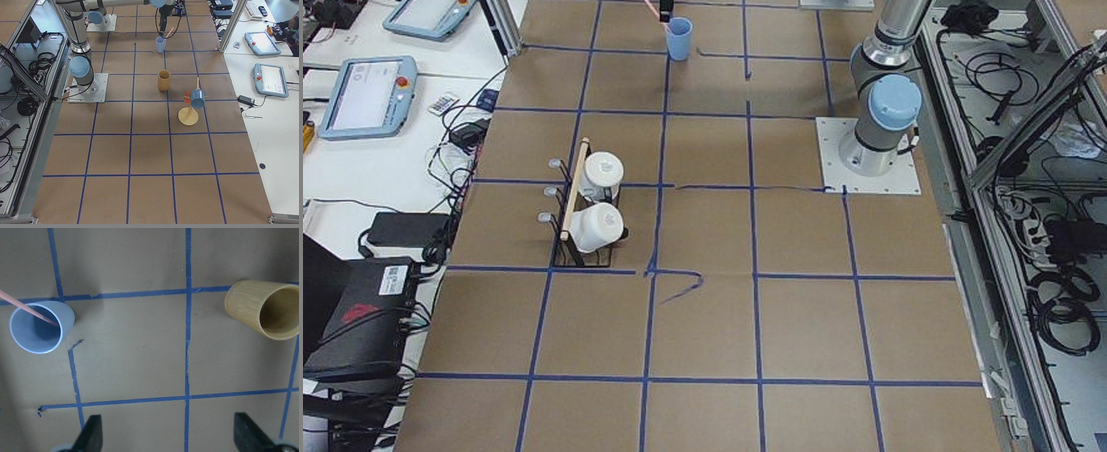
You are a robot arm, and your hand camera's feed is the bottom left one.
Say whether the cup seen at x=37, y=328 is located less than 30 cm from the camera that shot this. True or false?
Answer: false
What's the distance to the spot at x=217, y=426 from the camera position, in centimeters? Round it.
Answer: 52 cm
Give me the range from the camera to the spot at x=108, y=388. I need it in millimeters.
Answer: 481 mm
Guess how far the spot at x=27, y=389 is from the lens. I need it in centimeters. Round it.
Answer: 47 cm
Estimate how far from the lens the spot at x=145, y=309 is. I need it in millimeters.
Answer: 430 mm
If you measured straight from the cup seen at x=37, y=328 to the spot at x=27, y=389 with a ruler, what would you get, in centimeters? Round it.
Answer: 17 cm
